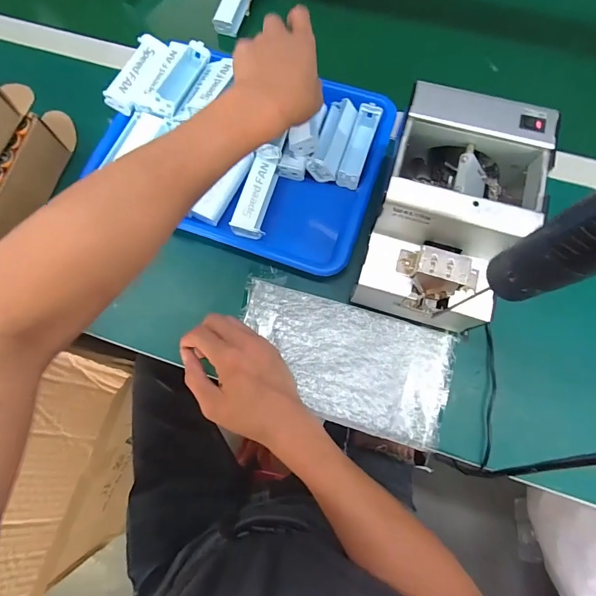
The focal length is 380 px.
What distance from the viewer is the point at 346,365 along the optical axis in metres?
0.415

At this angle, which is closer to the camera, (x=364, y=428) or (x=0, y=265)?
(x=0, y=265)

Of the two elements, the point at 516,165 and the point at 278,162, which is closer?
the point at 516,165

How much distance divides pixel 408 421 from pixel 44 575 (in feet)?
2.098

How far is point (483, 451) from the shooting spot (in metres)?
0.393

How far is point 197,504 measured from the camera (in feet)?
1.904

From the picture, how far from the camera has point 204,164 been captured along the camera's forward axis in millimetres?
271

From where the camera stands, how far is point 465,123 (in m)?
0.323

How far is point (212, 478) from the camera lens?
590mm

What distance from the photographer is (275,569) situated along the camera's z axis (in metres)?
0.369

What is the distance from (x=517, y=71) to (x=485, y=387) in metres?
0.382

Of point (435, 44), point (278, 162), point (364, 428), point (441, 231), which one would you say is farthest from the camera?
point (435, 44)

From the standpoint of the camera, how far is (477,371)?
413 mm

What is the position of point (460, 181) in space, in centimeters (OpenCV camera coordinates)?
(14.0, -10.1, 32.3)

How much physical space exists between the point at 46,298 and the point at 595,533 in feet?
2.934

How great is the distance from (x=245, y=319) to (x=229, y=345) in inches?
3.13

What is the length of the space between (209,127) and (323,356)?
0.829ft

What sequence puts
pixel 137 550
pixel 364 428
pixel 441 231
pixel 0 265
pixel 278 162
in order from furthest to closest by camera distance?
pixel 137 550 → pixel 278 162 → pixel 364 428 → pixel 441 231 → pixel 0 265

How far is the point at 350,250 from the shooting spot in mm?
427

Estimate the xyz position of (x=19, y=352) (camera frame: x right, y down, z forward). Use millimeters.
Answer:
(-148, 28, 205)

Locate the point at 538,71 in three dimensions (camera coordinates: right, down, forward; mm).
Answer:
(280, -264, 428)

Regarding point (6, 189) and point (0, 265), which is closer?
point (0, 265)

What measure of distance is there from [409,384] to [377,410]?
4.3cm
